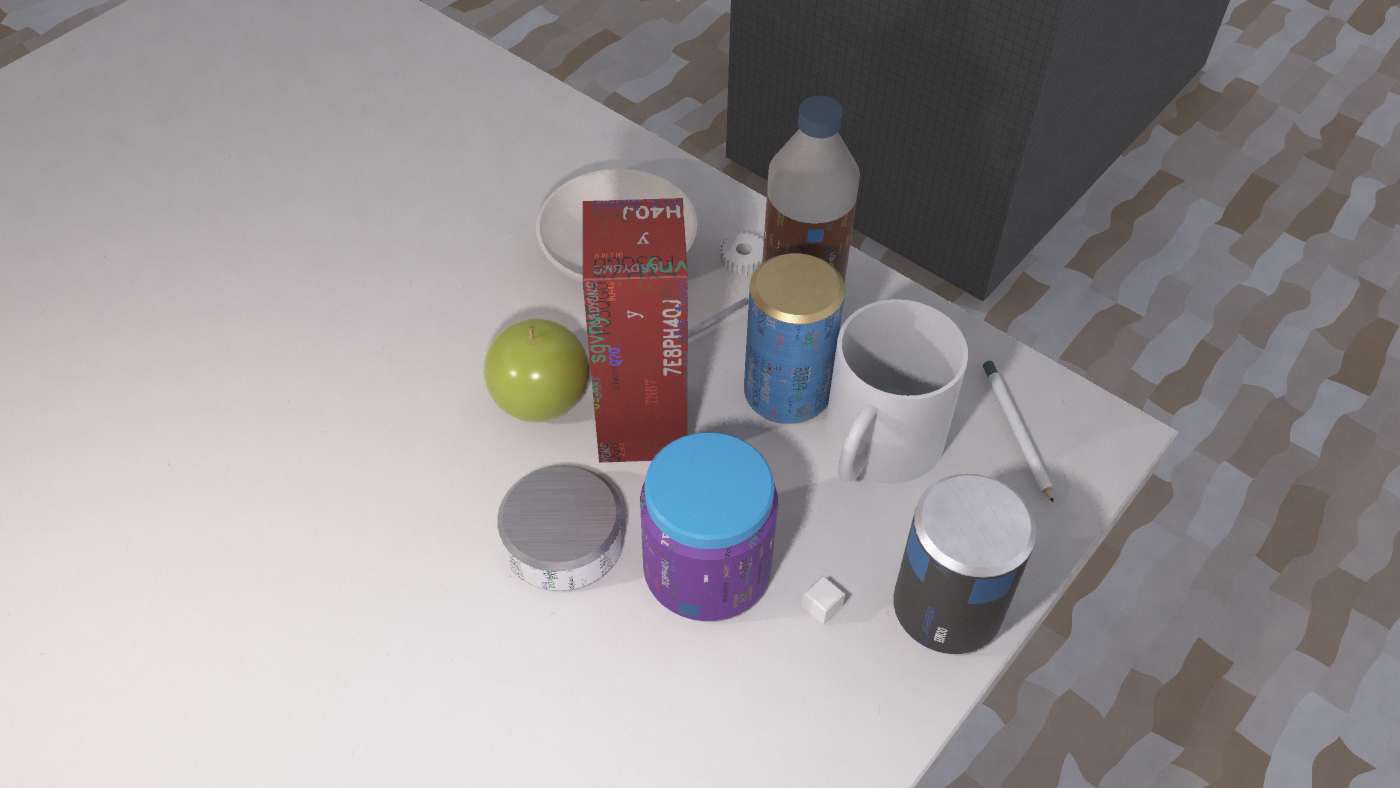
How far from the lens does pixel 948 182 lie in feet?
6.426

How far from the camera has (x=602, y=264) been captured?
79.4 cm

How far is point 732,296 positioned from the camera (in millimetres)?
1043

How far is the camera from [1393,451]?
6.240 feet

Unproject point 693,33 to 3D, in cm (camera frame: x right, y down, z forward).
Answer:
(-1.3, -70.2, 250.4)

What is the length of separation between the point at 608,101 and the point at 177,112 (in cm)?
127.1

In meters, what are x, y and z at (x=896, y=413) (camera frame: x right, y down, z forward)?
(0.132, 0.013, 0.866)

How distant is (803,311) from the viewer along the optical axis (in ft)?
2.856

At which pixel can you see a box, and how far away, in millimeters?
(636, 324), 821 millimeters

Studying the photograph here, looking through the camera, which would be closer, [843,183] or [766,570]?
[766,570]

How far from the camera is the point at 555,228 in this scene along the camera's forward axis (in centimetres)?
106.4

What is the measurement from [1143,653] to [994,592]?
3.360ft

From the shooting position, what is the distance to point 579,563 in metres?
0.851

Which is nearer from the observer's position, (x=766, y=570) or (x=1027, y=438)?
(x=766, y=570)

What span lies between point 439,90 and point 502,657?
58.9cm

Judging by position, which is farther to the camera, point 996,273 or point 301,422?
point 996,273

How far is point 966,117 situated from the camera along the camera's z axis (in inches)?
73.01

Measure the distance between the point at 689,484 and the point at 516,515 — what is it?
0.453 ft
